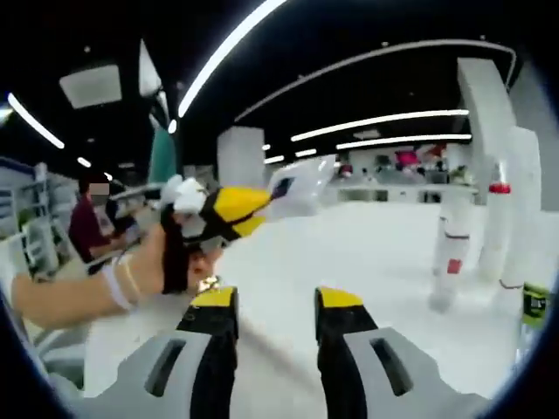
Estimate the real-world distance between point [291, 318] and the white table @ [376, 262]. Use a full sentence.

The white table @ [376, 262] lies at a distance from point [291, 318] of about 18.3cm.

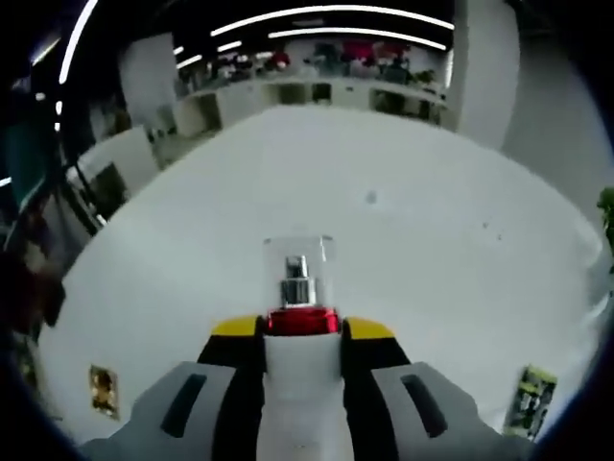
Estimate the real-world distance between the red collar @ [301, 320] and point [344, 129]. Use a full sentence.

Point [344, 129] lies at a distance from the red collar @ [301, 320] of about 52.6cm.

